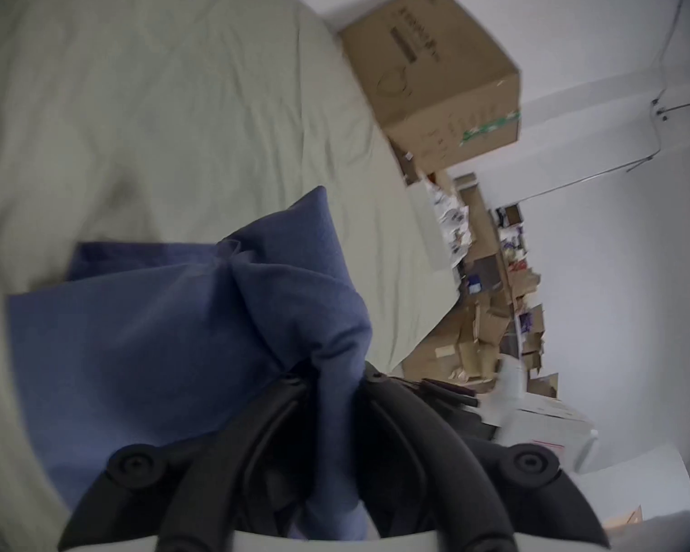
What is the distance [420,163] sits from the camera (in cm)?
101.0

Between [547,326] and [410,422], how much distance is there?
10.697ft

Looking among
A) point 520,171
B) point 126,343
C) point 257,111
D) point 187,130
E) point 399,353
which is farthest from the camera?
point 520,171

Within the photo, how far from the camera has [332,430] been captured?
8.0cm

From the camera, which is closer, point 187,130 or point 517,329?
point 187,130

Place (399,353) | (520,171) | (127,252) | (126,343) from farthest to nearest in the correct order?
(520,171)
(399,353)
(127,252)
(126,343)

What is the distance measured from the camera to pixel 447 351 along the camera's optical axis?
1.309m

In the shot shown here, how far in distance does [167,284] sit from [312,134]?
1.081ft

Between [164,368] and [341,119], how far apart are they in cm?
53.6

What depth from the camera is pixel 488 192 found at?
2420 mm

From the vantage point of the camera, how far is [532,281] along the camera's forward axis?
199.2 centimetres

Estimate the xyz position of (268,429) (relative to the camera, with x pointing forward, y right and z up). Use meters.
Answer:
(0.064, -0.021, -0.045)

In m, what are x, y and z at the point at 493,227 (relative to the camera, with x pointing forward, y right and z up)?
(1.673, 1.086, 0.334)

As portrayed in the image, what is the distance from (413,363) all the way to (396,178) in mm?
1120

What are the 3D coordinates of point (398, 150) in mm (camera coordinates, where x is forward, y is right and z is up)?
(822, 191, 437)

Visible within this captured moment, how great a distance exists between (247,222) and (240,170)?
2.35 inches

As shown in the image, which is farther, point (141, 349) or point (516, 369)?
point (516, 369)

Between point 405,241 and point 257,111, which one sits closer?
point 257,111

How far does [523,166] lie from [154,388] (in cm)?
314.5

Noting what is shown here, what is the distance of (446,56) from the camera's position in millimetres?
573

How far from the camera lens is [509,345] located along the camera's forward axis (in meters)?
2.214

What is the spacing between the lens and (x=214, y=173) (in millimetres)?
209

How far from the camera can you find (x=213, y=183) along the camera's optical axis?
206 mm
